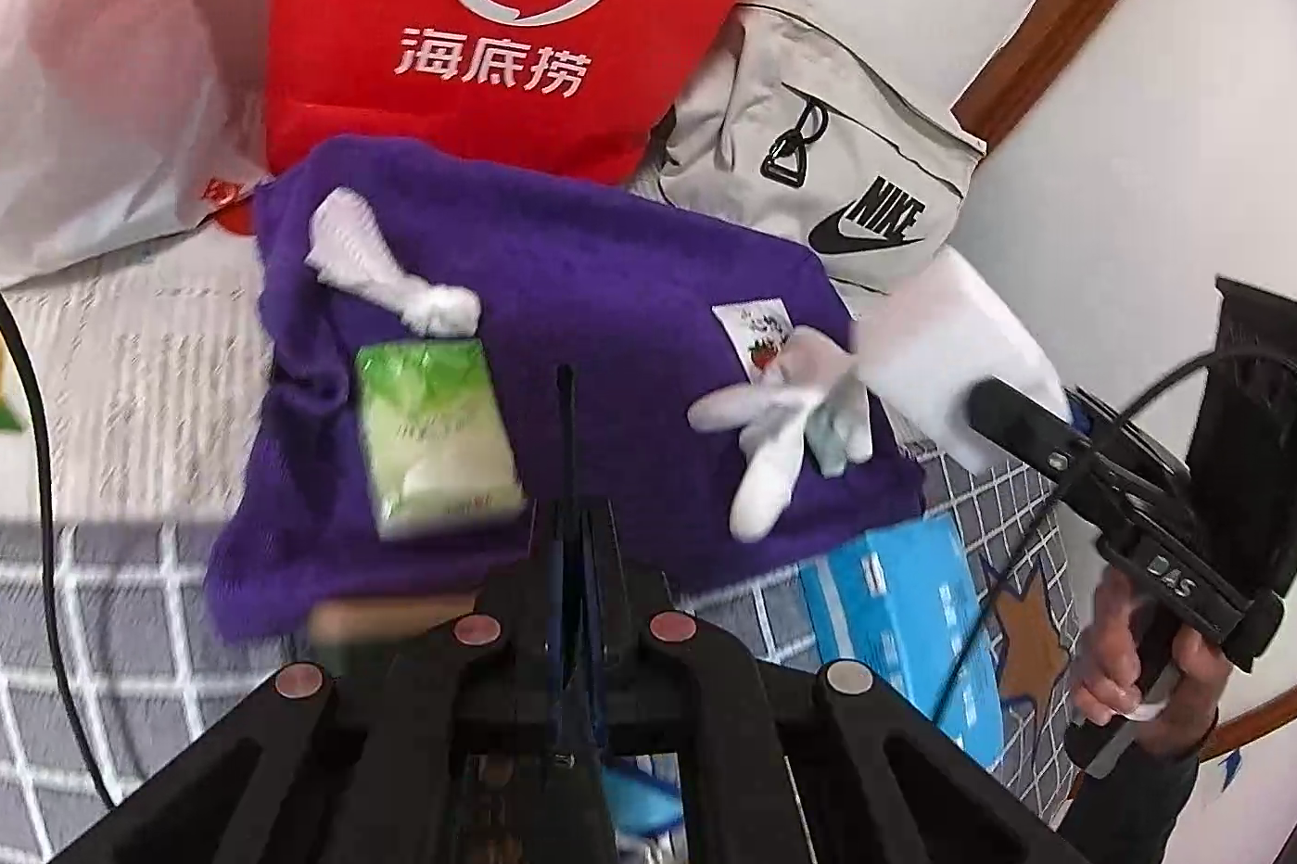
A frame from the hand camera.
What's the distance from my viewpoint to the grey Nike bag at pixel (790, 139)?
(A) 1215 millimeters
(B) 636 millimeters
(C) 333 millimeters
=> C
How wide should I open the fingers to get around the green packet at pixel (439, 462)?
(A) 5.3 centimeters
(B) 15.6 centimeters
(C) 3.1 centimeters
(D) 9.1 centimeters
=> A
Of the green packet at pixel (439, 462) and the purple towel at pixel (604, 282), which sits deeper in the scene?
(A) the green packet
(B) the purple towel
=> B
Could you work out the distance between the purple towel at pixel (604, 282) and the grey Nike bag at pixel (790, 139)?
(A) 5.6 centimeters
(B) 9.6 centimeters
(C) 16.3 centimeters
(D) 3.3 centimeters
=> C
